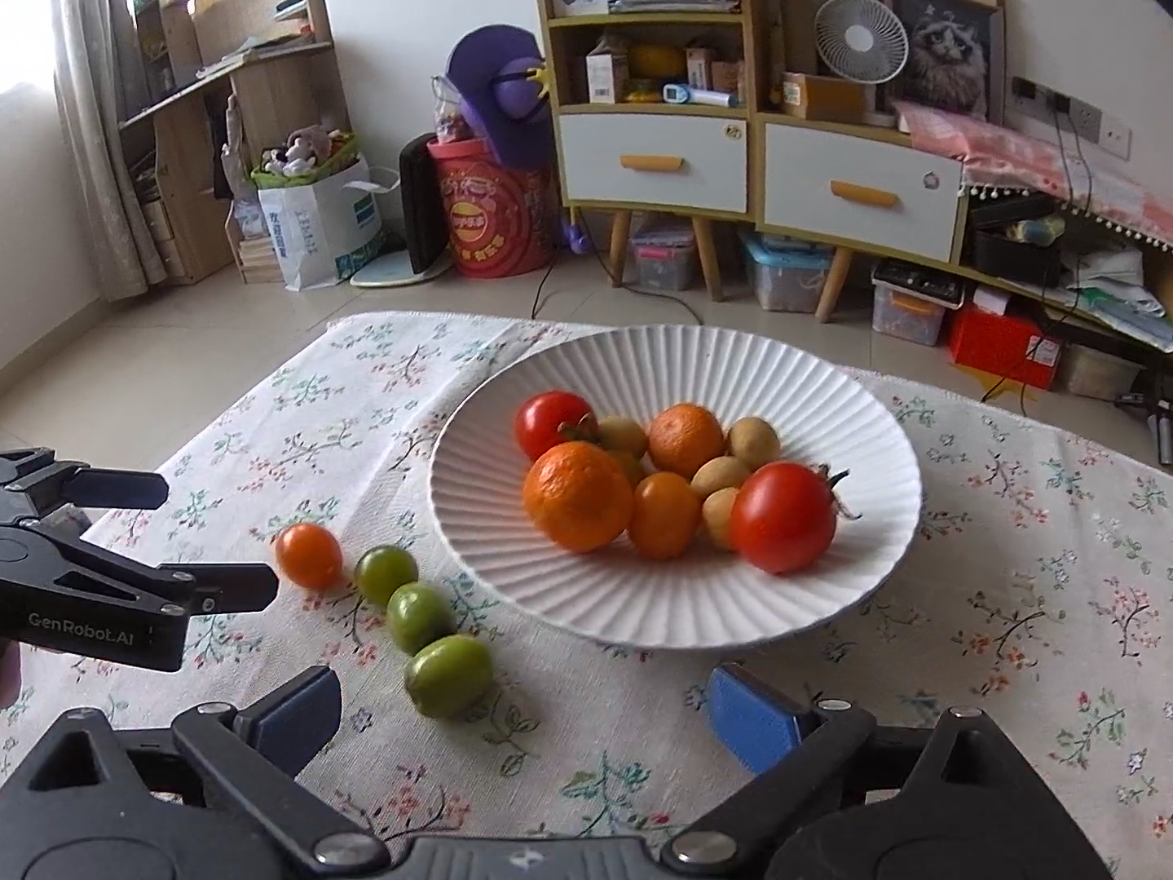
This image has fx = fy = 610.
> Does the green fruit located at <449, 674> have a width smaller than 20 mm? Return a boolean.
False
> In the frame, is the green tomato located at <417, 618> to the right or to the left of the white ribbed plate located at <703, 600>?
left
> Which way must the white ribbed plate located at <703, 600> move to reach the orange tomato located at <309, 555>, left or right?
left
